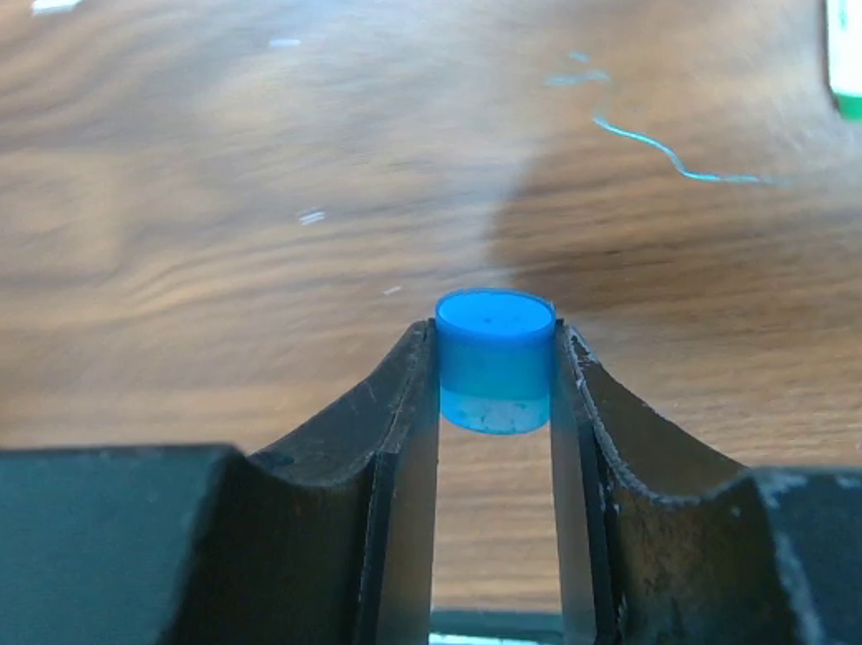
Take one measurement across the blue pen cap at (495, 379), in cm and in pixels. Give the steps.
True size: about 3.1 cm
Edge pixels: (495, 290), (495, 432)
Size in the image = 432 - 290 = 142 px
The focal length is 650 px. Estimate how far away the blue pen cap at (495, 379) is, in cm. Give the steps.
Depth = focal length * true size / size in the image = 650 * 3.1 / 142 = 14.2 cm
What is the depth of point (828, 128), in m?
0.142
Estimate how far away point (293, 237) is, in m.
0.186
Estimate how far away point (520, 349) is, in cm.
13.5
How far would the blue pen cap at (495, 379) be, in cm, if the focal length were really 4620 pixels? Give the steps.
Depth = focal length * true size / size in the image = 4620 * 3.1 / 142 = 100.9 cm
